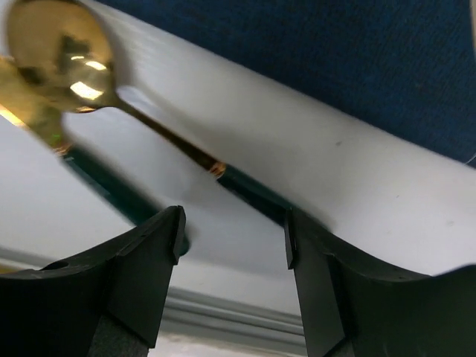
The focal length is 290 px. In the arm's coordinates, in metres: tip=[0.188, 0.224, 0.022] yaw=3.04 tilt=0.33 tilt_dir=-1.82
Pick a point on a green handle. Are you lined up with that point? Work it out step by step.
Green handle: at (136, 207)
Spot straight below the gripper: (232, 199)
Offset right in the picture ≈ -0.050 m
Offset up in the picture ≈ 0.002 m
Picture right, in the arm's axes = (cos(yaw), sin(yaw)) = (cos(3.04), sin(3.04)) = (-0.995, 0.101)
Picture up, in the arm's axes = (-sin(yaw), cos(yaw)) = (-0.101, -0.995)
Move = offset right · picture right + offset up · picture up = -0.050 · (-0.995, 0.101) + 0.002 · (-0.101, -0.995) = (0.050, -0.007) m
Goal = tip + move = (0.188, 0.224) + (0.050, -0.007) = (0.238, 0.217) m
Distance to move = √(0.050² + (-0.007)²) = 0.050 m
Lined up (within 0.02 m)? 0.050 ≥ 0.02, so no
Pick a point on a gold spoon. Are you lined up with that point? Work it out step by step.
Gold spoon: at (60, 48)
Spot straight below the gripper: (232, 199)
Offset right in the picture ≈ -0.064 m
Offset up in the picture ≈ 0.079 m
Picture right, in the arm's axes = (cos(yaw), sin(yaw)) = (cos(3.04), sin(3.04)) = (-0.995, 0.101)
Picture up, in the arm's axes = (-sin(yaw), cos(yaw)) = (-0.101, -0.995)
Move = offset right · picture right + offset up · picture up = -0.064 · (-0.995, 0.101) + 0.079 · (-0.101, -0.995) = (0.056, -0.085) m
Goal = tip + move = (0.188, 0.224) + (0.056, -0.085) = (0.244, 0.139) m
Distance to move = √(0.056² + (-0.085)²) = 0.102 m
Lined up (within 0.02 m)? 0.102 ≥ 0.02, so no
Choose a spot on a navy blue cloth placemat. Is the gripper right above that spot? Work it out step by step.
Navy blue cloth placemat: at (392, 62)
Spot straight below the gripper: (232, 199)
Offset right in the picture ≈ 0.069 m
Offset up in the picture ≈ 0.071 m
Picture right, in the arm's axes = (cos(yaw), sin(yaw)) = (cos(3.04), sin(3.04)) = (-0.995, 0.101)
Picture up, in the arm's axes = (-sin(yaw), cos(yaw)) = (-0.101, -0.995)
Move = offset right · picture right + offset up · picture up = 0.069 · (-0.995, 0.101) + 0.071 · (-0.101, -0.995) = (-0.076, -0.064) m
Goal = tip + move = (0.188, 0.224) + (-0.076, -0.064) = (0.112, 0.160) m
Distance to move = √((-0.076)² + (-0.064)²) = 0.099 m
Lined up (within 0.02 m)? 0.099 ≥ 0.02, so no
